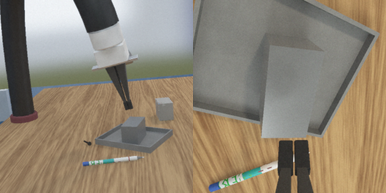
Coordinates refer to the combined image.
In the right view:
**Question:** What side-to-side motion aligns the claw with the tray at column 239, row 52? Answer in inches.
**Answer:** Roughly 1.8 in left.

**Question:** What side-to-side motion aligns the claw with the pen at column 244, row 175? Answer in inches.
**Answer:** Roughly 2.4 in left.

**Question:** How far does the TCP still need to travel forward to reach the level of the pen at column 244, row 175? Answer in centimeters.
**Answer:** About 4.6 cm.

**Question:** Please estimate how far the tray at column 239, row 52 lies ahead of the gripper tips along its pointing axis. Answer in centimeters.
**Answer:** Roughly 8.1 cm ahead of the tips.

